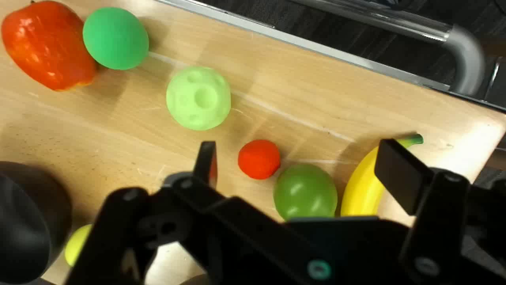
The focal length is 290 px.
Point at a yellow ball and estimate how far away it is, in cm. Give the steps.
Position in the image: (71, 246)
Edges: (67, 261), (83, 226)
Span in the image = sqrt((83 - 67)**2 + (261 - 226)**2) = 38 px
Actual span ~ 4.9 cm
Distance = focal length * actual span / span in the image = 290 * 4.9 / 38 = 37.4 cm
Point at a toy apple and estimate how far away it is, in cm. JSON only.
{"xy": [42, 27], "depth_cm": 26.8}
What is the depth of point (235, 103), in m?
0.327
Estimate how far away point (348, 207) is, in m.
0.299
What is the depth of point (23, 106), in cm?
38.8
